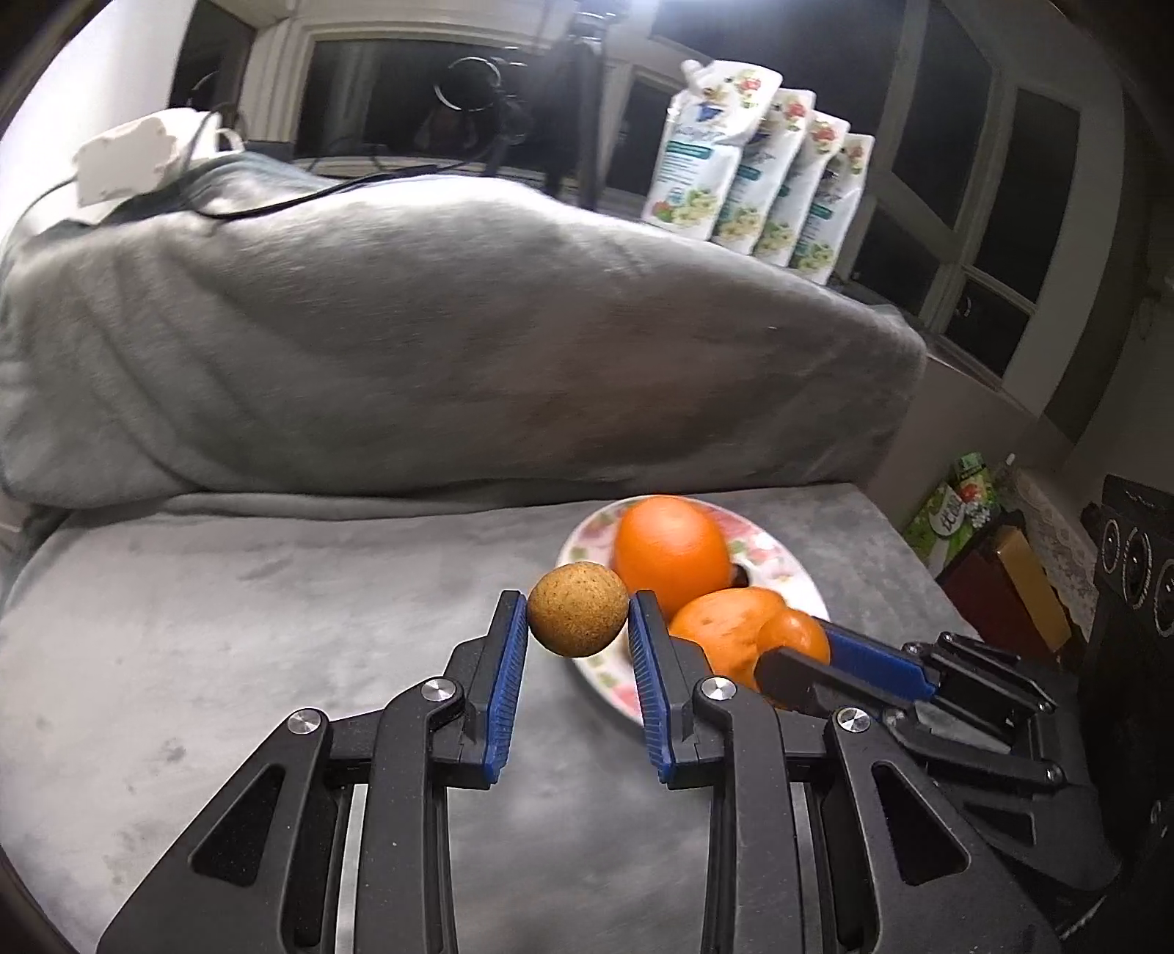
Between the floral plate and the grey blanket-covered backrest, the one that lies farther from the camera is the floral plate.
The span of the small brown fruit from edge to edge is 26 millimeters.
In terms of distance to the camera, between the big orange at 670,548 and the small brown fruit the larger belongs to the big orange.
